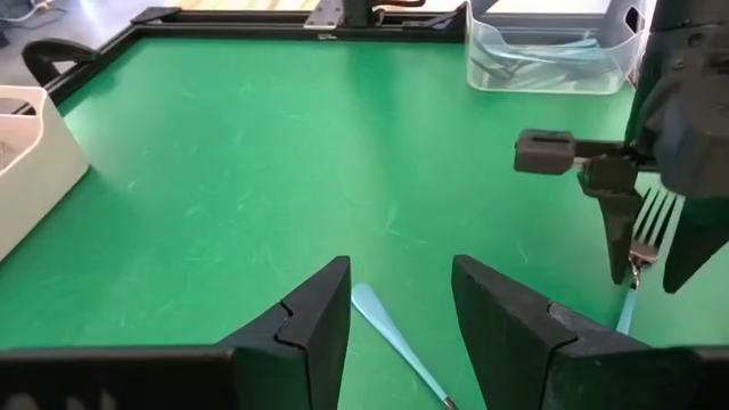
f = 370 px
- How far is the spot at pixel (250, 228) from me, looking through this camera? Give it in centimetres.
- approximately 32.2 centimetres
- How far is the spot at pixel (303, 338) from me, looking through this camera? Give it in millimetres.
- approximately 61 millimetres
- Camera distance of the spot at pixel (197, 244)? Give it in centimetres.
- approximately 31.3 centimetres
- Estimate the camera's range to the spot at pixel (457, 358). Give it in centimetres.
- approximately 24.1 centimetres
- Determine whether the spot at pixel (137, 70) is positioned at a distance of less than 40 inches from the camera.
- yep
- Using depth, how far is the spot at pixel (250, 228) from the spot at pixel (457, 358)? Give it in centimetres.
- approximately 19.8 centimetres
